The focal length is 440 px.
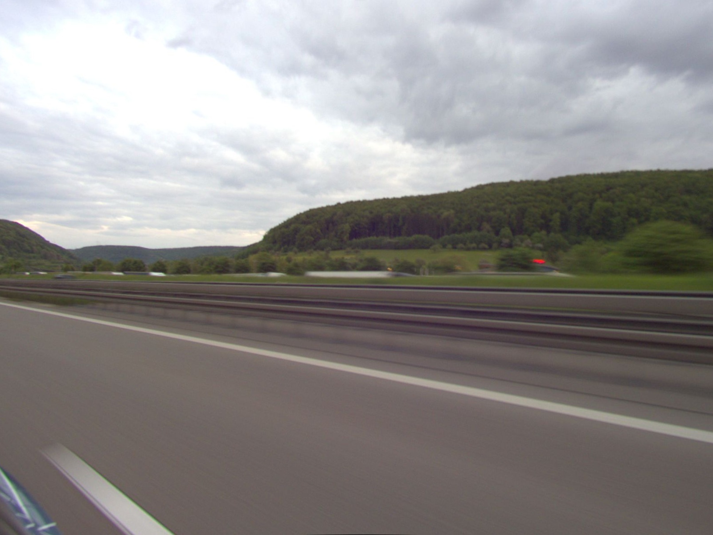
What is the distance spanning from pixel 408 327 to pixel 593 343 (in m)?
2.91

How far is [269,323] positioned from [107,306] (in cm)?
941

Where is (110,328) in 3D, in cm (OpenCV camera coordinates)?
(-650, 157, 1188)

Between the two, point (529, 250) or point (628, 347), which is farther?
point (529, 250)

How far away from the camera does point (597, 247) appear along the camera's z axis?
6943cm

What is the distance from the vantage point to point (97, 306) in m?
18.5

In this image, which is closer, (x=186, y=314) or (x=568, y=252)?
(x=186, y=314)

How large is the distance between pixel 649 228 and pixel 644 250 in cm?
315

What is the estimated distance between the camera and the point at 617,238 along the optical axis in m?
50.6

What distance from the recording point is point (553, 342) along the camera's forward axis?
5963mm

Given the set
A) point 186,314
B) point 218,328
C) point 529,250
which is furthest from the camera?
point 529,250

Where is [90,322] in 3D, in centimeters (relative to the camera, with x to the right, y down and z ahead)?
(-801, 159, 1354)

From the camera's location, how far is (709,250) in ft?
137

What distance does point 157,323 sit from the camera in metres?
12.9

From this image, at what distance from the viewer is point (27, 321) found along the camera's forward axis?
13.9m

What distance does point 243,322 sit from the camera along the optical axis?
1276 cm

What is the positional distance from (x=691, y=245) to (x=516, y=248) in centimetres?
3444

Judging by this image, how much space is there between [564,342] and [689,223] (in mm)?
49734

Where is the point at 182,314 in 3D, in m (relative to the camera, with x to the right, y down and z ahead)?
(-5.90, 1.57, 15.18)

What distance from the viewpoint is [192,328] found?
1161cm

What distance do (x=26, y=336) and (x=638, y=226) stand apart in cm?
5510

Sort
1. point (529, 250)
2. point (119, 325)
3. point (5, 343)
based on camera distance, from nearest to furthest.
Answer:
point (5, 343), point (119, 325), point (529, 250)

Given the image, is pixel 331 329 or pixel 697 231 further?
pixel 697 231
